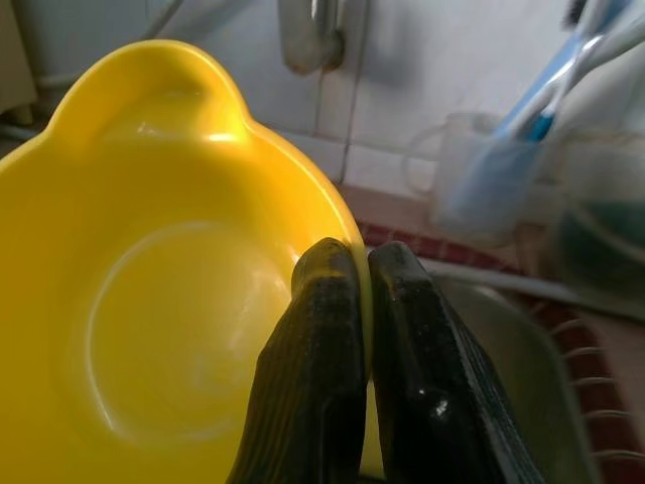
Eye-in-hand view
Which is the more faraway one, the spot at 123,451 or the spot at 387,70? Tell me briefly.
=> The spot at 387,70 lies farther out.
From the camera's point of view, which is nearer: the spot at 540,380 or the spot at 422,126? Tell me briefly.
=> The spot at 540,380 is closer.
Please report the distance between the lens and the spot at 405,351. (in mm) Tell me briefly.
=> About 62mm.
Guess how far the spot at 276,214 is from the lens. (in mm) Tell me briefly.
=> Maybe 127mm.
